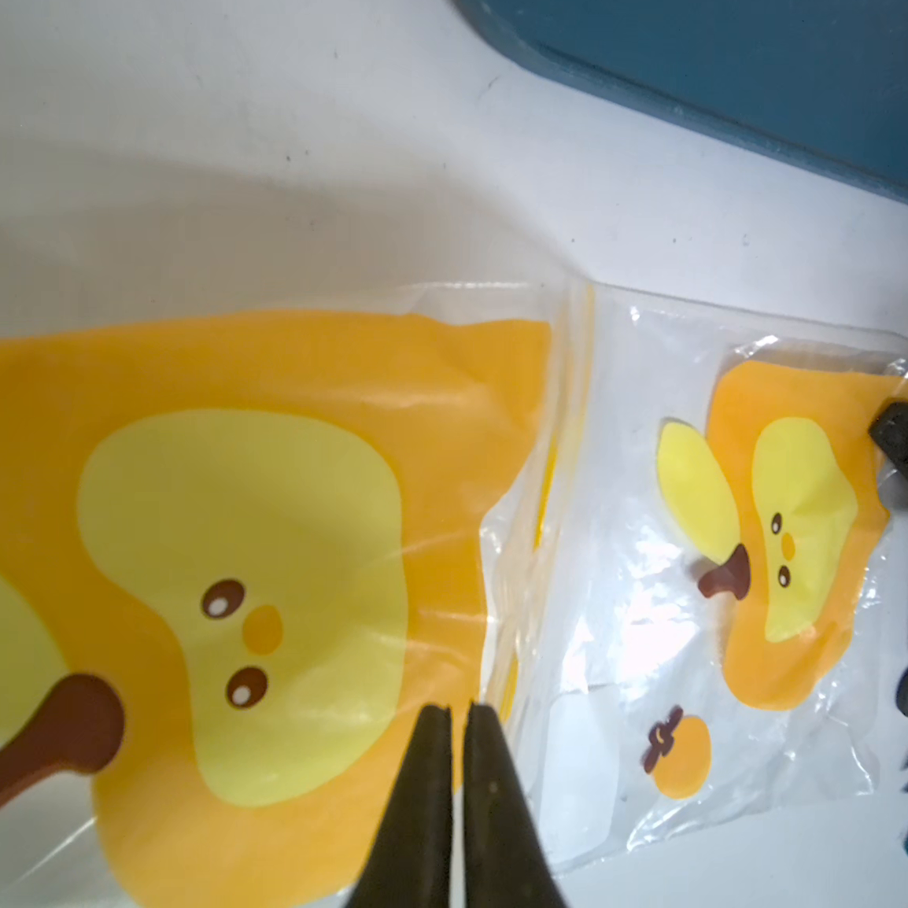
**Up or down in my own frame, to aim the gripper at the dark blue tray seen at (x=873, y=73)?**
up

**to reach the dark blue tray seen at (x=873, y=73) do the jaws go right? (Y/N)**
Y

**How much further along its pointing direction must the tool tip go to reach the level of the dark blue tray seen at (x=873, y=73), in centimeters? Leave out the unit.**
13.5

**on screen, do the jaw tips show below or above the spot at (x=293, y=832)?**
above

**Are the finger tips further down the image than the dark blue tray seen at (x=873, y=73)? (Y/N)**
Y

